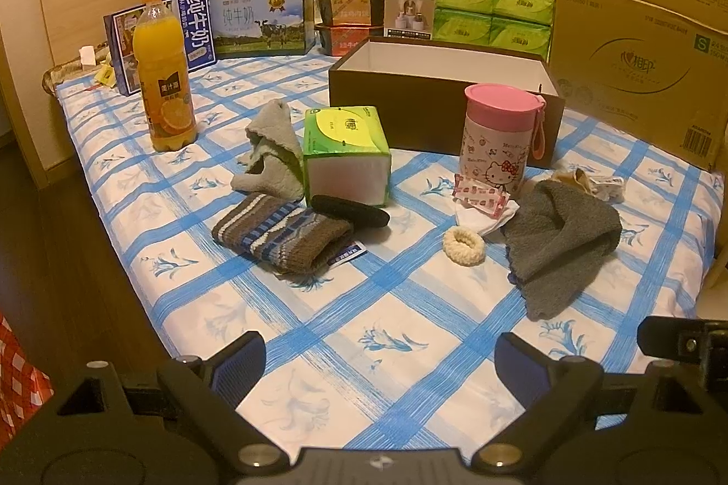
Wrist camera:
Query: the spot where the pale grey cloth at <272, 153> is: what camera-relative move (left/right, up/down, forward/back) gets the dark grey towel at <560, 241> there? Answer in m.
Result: 0.311 m left; 0.108 m up; 0.109 m forward
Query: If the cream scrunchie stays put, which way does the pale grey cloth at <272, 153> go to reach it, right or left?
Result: right
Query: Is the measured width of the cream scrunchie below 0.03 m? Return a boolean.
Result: false
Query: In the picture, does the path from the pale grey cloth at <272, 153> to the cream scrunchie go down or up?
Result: down
